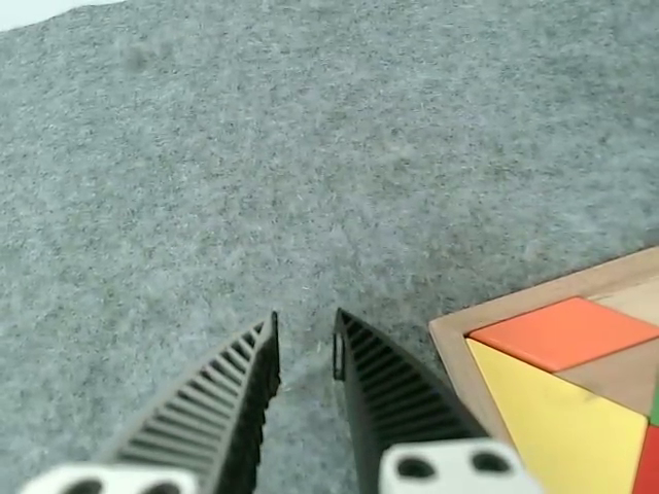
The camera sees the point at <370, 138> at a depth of 217 mm.
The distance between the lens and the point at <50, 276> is 210 mm.
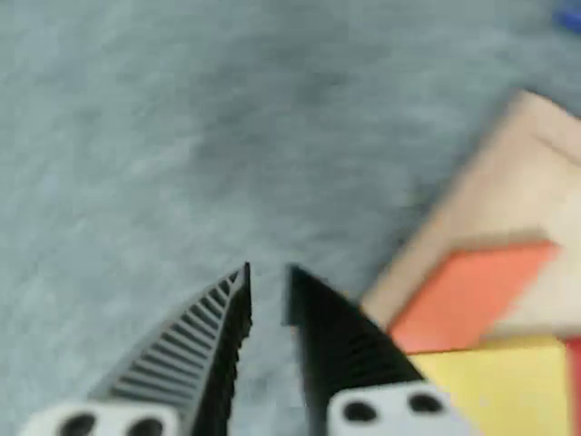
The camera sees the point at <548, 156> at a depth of 132 mm.
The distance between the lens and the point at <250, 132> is 141 mm.
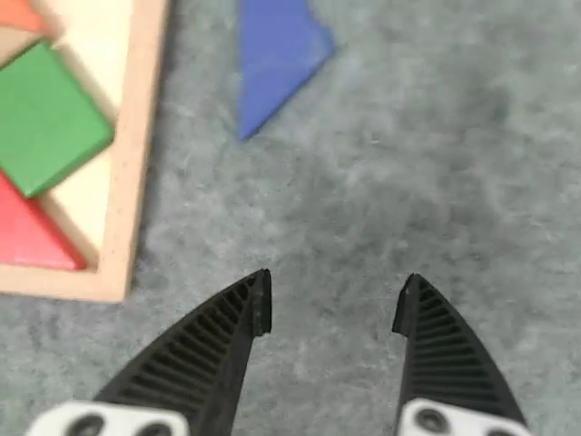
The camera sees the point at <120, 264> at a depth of 146 mm.
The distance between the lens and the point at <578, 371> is 184 mm.
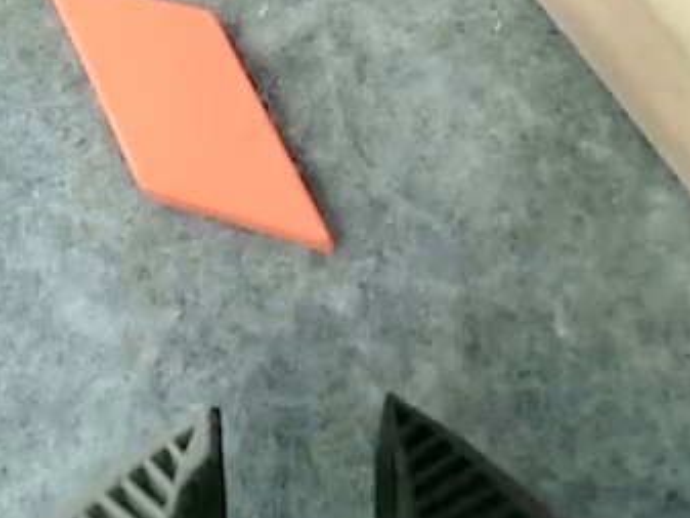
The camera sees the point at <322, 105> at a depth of 174 mm.
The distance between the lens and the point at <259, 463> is 161 mm.
